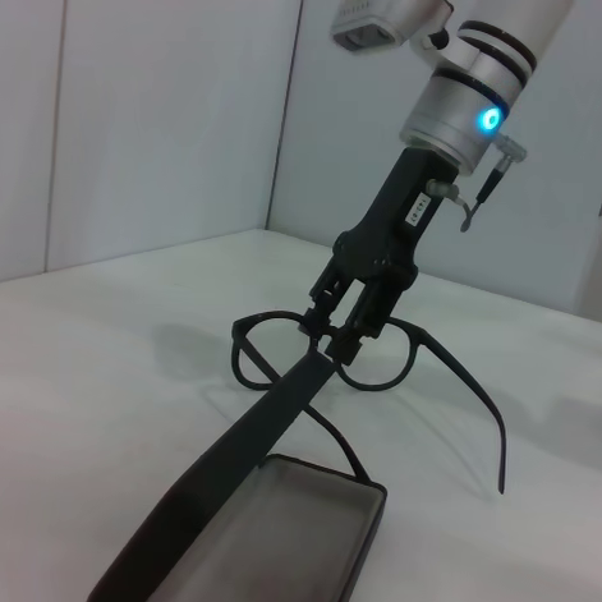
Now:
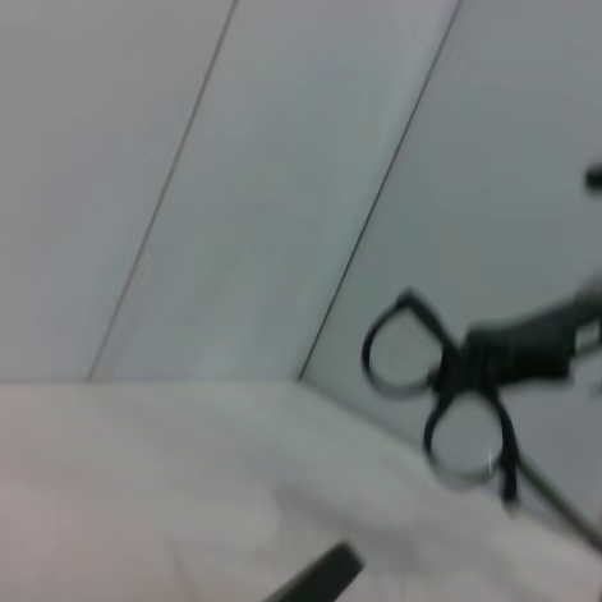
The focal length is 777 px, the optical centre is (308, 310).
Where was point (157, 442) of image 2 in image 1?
[125, 314]
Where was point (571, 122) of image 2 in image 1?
out of view
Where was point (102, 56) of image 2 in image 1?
out of view
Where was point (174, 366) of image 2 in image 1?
[129, 239]
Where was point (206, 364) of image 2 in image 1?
[162, 231]
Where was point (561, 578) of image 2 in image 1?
[551, 350]
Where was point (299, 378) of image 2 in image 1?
[265, 228]
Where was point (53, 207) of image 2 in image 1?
out of view
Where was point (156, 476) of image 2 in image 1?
[129, 344]
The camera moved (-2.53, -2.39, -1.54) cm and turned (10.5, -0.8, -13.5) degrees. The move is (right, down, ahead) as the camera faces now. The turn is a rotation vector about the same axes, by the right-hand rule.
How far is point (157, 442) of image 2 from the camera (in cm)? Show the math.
In image 1: (125, 314)
Lens distortion: small
Corrected for the turn = (125, 314) rotated by (-10.5, 0.8, 13.5) degrees = (121, 414)
Parallax in x = 121 − 157 = -36 px
Pixels from centre = 121 − 308 = -187 px
Depth = (focal length × move right − pixels from centre × move ahead) / parallax = (777 × (-2.53) − (-187) × (-1.54)) / (-36) = (-1965.81 − 287.98) / (-36) = -2253.79 / (-36) = 62.6 cm
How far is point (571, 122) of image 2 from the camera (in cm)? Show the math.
In image 1: out of view, so can't triangulate
Depth by eye ≈ 89.9 cm
